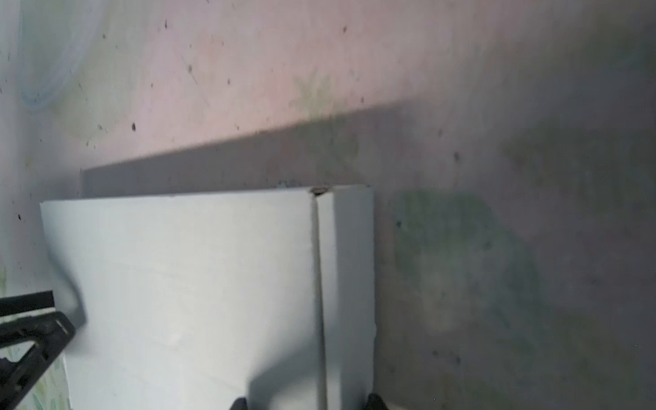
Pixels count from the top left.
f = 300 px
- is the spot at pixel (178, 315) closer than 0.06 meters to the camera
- No.
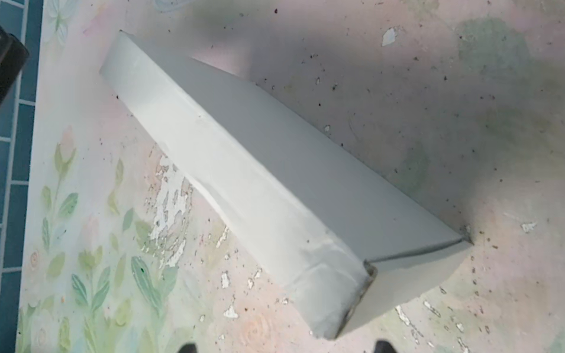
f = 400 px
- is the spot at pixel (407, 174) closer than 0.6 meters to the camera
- Yes.
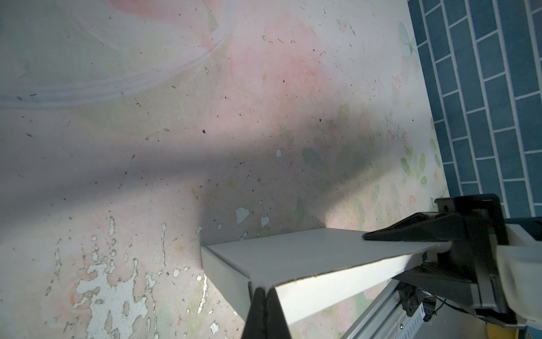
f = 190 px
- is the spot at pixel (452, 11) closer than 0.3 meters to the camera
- No.
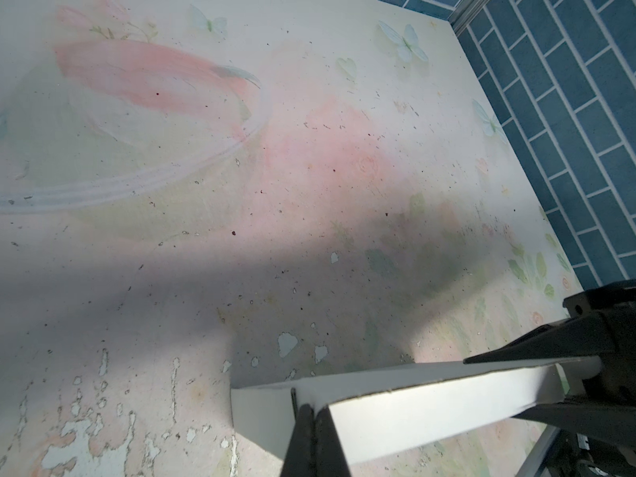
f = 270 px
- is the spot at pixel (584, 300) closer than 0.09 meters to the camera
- No.
